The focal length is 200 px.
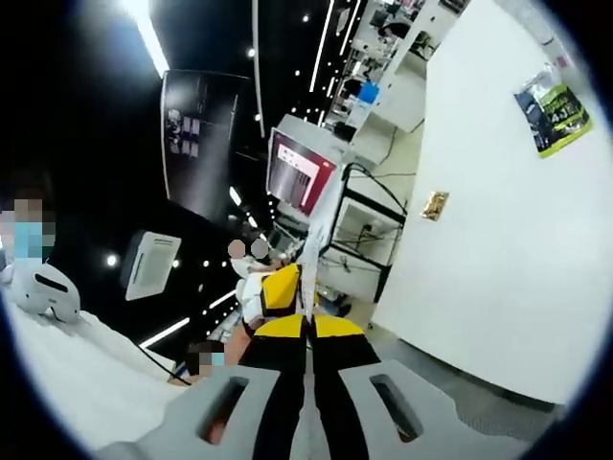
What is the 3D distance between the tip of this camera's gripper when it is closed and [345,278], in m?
1.756

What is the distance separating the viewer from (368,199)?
76.4 centimetres

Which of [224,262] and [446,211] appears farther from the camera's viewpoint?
[224,262]

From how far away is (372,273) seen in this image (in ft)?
5.923

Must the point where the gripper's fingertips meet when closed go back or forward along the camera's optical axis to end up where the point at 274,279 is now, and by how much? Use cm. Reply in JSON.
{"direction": "forward", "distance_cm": 3.9}

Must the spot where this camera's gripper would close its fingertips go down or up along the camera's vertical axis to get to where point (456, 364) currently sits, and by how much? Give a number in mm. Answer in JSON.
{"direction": "down", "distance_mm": 107}

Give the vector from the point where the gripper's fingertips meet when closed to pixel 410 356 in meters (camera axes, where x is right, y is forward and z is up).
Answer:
(0.146, 0.108, -0.144)

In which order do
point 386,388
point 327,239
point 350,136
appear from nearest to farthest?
point 386,388 < point 327,239 < point 350,136

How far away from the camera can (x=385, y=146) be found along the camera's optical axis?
345.3cm

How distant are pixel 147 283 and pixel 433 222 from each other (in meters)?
2.978

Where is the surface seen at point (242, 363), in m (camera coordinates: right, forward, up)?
(-0.024, 0.059, -0.050)

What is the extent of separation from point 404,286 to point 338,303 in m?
2.265

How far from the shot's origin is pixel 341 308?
91.72 inches

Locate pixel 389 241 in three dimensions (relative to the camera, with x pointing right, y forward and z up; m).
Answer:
(0.855, 2.020, -0.164)

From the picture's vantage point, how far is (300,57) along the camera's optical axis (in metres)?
3.598

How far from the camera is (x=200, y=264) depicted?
401.7 centimetres

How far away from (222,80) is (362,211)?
179.4cm

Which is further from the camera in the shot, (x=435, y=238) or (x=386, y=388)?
(x=435, y=238)

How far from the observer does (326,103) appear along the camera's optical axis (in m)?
5.165

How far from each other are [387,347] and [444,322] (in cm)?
13.5

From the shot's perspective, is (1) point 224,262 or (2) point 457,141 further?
(1) point 224,262

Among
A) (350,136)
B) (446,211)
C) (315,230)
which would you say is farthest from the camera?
(350,136)

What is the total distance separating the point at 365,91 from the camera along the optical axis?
245.5 cm

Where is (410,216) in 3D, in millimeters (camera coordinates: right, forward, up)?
(249, 450, 25)

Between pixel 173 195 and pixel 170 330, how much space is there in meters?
4.199

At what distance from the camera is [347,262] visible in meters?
1.815

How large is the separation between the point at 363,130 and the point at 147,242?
3860 mm
